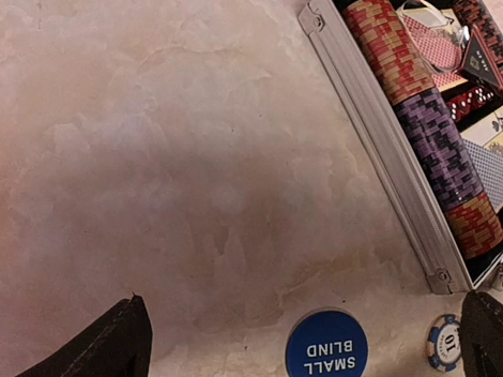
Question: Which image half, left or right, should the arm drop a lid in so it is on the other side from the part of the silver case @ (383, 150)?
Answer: left

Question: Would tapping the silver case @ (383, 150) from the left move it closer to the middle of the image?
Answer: no

